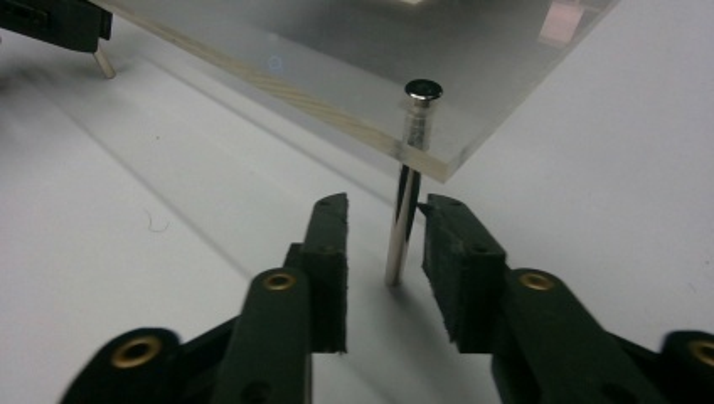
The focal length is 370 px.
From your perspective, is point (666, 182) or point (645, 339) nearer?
point (645, 339)

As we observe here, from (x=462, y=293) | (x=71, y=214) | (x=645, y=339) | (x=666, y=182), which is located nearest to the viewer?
(x=462, y=293)

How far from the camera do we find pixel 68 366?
0.396 ft

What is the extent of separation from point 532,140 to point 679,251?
0.205 ft

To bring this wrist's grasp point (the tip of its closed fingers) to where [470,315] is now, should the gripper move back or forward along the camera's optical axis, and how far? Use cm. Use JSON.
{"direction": "back", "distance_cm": 4.3}

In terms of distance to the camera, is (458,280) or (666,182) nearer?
(458,280)

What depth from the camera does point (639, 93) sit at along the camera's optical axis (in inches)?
6.31

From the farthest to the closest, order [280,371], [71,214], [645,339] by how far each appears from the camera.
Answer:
[71,214], [645,339], [280,371]

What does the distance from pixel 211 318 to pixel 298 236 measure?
4.1 cm

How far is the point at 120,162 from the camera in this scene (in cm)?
17.5

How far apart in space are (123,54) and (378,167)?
0.20 meters

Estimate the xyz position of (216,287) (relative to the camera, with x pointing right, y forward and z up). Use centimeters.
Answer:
(-5.0, 13.1, -3.1)

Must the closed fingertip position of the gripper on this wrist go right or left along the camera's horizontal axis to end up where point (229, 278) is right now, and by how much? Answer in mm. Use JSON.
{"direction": "left", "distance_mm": 55}

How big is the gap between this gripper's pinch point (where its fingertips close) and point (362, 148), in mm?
57

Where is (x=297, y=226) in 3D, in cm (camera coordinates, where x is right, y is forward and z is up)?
(-2.3, 14.2, -1.0)

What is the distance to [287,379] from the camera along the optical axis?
0.05m

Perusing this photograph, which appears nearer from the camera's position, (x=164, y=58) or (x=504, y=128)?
(x=504, y=128)

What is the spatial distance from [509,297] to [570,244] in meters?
0.07

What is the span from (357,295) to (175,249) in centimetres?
7.4

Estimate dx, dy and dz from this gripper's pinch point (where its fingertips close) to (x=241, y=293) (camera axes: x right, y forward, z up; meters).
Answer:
(-0.049, 0.016, -0.026)

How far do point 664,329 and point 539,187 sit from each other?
0.06 metres

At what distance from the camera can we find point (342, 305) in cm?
6.9

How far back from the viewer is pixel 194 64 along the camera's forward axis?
0.22 meters

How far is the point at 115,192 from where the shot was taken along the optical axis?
0.537ft

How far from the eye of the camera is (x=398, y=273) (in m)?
0.12

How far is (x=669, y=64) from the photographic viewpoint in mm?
168

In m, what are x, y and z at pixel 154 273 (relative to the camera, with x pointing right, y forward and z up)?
(-0.076, 0.137, -0.027)
